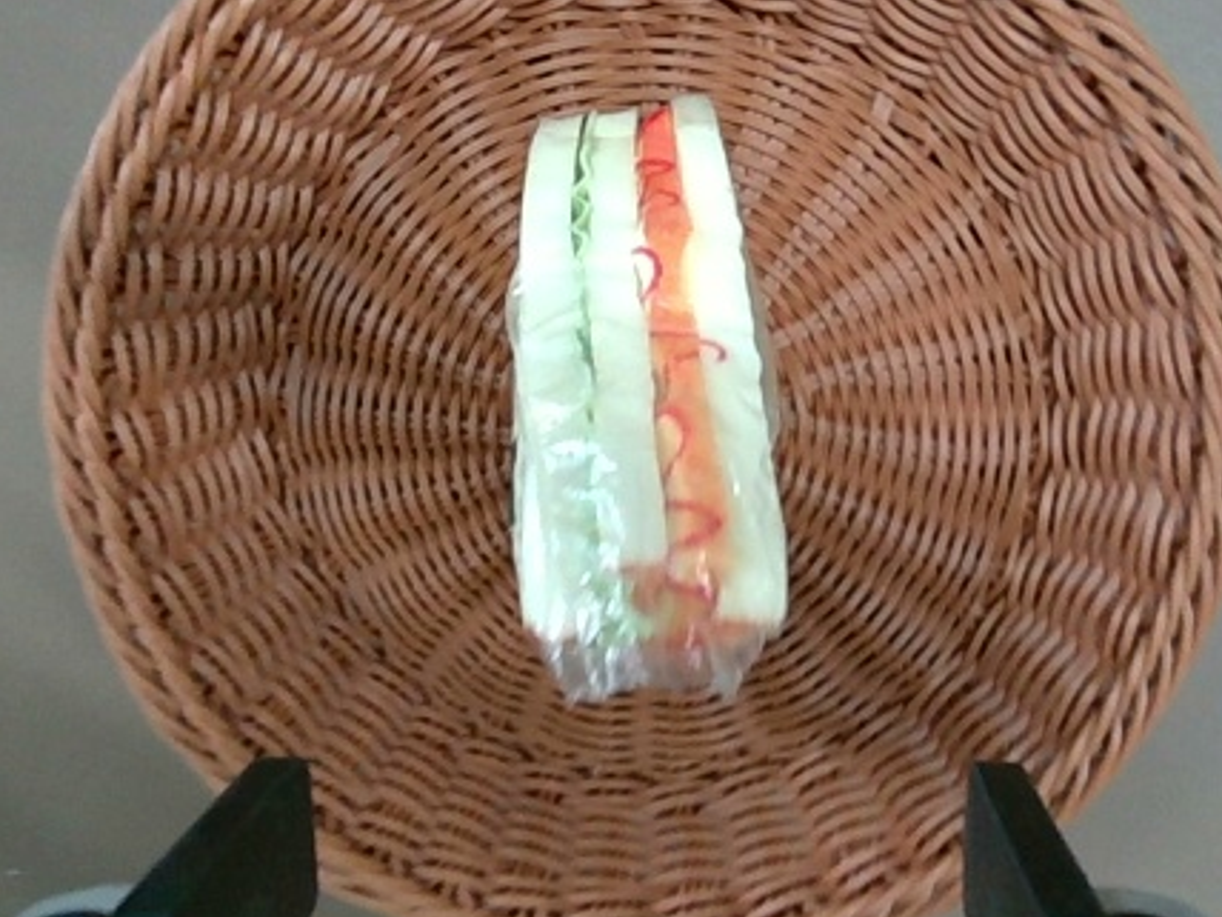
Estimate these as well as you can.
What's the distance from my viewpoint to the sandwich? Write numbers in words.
nine inches
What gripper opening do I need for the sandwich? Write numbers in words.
two inches
